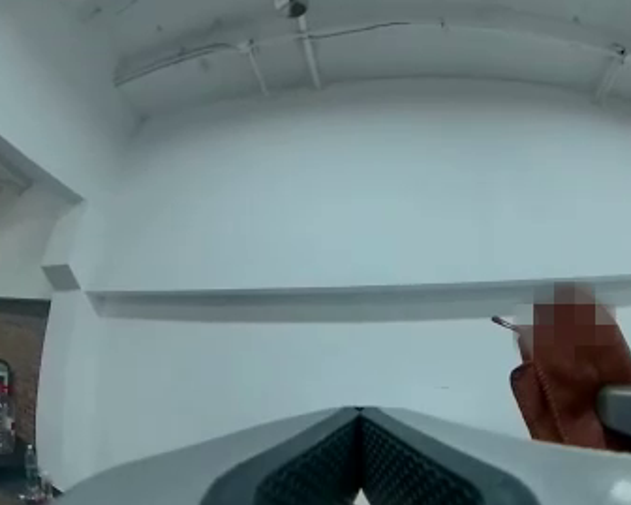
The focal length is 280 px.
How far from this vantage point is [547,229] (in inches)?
44.95

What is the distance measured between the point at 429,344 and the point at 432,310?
16.5cm

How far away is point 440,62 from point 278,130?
1179mm

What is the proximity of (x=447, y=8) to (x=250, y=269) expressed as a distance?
6.454 ft

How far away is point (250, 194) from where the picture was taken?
1592 millimetres

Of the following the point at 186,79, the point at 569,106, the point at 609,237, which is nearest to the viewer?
the point at 609,237

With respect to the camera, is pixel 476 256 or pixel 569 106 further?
pixel 569 106

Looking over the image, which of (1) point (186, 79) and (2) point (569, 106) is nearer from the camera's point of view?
(2) point (569, 106)

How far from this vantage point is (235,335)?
1447mm

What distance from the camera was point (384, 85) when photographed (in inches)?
68.32

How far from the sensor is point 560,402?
130 mm

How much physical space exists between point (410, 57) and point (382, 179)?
3.157ft

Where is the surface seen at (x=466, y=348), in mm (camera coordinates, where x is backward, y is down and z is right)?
(-1155, 449, 697)

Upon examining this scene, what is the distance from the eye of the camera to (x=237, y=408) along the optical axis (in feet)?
4.250

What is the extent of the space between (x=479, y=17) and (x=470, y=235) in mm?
1439

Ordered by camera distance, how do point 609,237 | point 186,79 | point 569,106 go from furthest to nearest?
1. point 186,79
2. point 569,106
3. point 609,237

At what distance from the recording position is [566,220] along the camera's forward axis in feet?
3.718

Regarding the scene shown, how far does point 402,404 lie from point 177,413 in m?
1.181

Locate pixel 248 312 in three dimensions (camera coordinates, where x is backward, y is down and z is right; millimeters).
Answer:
(-1477, 316, -357)

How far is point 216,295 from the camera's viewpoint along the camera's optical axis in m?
1.559

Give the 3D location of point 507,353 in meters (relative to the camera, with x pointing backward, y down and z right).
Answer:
(-1.092, 0.478, 0.893)

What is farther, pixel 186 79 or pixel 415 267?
pixel 186 79

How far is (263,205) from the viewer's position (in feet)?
5.053
